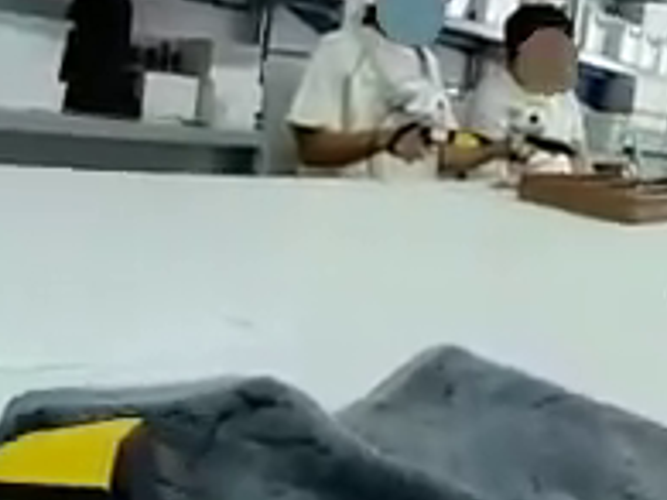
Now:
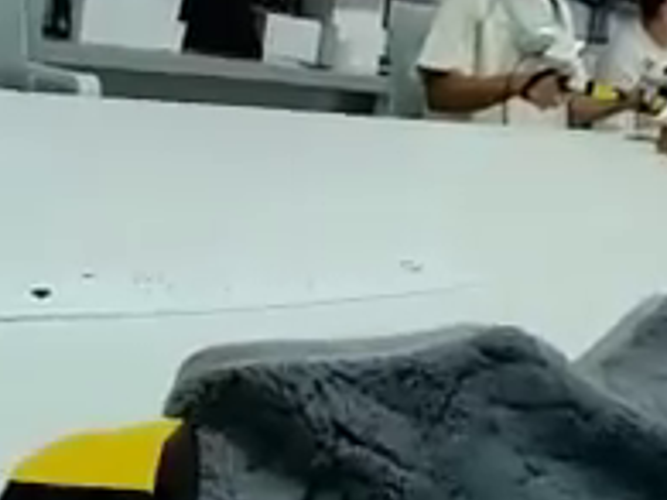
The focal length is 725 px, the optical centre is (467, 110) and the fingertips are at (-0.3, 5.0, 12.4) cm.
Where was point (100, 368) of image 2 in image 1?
out of view
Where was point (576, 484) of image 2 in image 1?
out of view
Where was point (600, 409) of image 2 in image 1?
[336, 446]
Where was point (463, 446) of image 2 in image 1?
[219, 474]
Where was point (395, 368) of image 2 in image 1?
[167, 410]
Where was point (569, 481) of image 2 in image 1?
out of view
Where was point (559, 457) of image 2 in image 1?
[296, 484]
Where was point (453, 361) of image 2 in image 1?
[214, 405]
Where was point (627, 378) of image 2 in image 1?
[393, 421]
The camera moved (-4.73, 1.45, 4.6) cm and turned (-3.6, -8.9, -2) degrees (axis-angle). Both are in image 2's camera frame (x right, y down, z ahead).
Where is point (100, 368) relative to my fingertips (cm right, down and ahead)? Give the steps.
In image 1: out of view, so can't triangulate
Depth ~ 24.7 cm
Right of the camera ~ -14.5 cm
Down from the camera ~ 10.2 cm
From the fingertips = (right, down, depth) - fingertips = (-14.5, 10.2, 24.7) - (-0.3, 5.0, 12.4) = (-14.2, 5.2, 12.3) cm
Between the fingers? no
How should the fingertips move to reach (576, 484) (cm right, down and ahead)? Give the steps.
In image 1: out of view, so can't triangulate
Depth ~ 15.7 cm
Right of the camera ~ 2.6 cm
Down from the camera ~ 9.0 cm
From the fingertips = (right, down, depth) - fingertips = (2.6, 9.0, 15.7) - (-0.3, 5.0, 12.4) = (2.9, 4.0, 3.3) cm
Between the fingers? no
